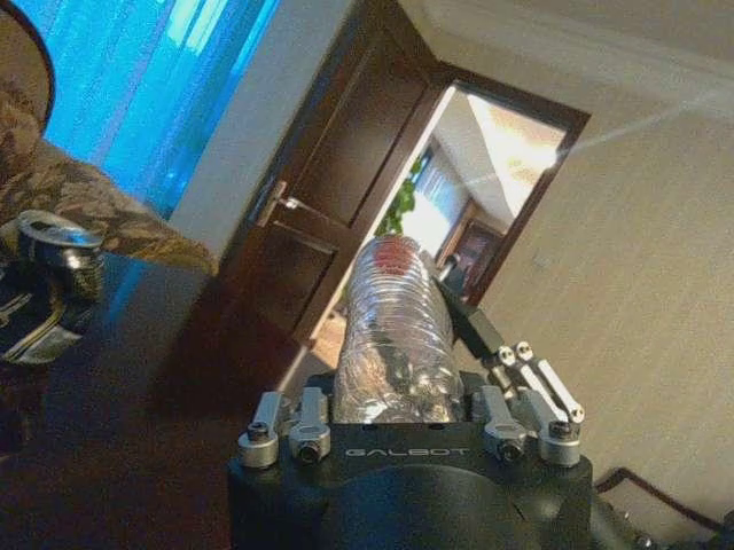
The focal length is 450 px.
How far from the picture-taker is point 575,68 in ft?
7.776

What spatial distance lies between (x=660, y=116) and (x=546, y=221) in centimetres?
73.4

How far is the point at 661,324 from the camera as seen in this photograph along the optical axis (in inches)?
84.06

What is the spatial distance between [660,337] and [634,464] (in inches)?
24.25

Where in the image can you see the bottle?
[392,345]

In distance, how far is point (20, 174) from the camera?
1.309 metres

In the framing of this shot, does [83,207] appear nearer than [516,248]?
Yes

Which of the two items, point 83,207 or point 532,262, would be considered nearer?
point 83,207

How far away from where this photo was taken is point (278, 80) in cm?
220.1

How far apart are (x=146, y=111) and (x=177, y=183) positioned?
51.0 cm

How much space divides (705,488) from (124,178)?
334.5 centimetres

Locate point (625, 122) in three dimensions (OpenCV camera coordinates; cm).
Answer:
(130.1, -81.0, 227.4)

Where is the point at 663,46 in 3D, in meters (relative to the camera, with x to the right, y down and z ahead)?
(1.417, -1.133, 2.157)

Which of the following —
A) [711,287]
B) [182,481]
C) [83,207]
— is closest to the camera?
[182,481]

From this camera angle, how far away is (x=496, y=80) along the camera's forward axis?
8.284 ft

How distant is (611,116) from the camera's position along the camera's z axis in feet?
7.540

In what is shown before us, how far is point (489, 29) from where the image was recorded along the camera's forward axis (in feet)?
8.334

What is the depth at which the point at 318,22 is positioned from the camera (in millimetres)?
2139
